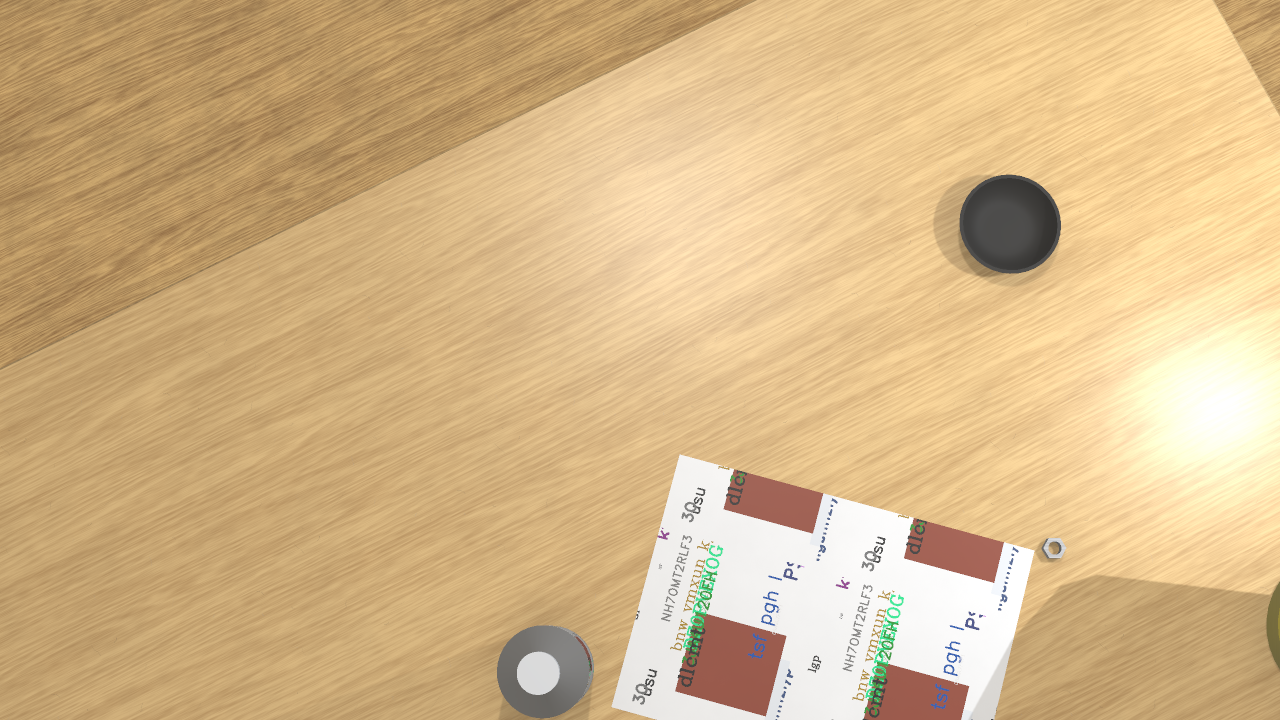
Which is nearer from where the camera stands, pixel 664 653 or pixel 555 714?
pixel 555 714

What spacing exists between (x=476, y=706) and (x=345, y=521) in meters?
0.183

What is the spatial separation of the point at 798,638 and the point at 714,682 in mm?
76

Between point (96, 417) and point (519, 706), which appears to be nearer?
point (519, 706)

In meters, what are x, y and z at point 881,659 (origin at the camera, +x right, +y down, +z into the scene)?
(0.194, 0.240, 1.436)

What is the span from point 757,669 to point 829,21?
545mm

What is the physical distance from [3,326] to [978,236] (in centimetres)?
132.9

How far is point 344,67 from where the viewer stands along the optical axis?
2302 mm

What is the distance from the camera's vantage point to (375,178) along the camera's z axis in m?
2.279

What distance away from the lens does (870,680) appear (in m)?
1.434

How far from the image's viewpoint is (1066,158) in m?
1.497

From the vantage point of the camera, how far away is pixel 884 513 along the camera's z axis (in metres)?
1.454

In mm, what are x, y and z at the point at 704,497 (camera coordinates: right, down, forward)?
(52, 112, 1457)

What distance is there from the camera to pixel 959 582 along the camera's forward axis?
144.5cm

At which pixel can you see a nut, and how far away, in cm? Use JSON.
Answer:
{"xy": [1060, 545], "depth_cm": 144.2}

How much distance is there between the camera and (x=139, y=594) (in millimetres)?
1448

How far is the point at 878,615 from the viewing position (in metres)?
1.441

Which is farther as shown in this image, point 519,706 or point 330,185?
point 330,185
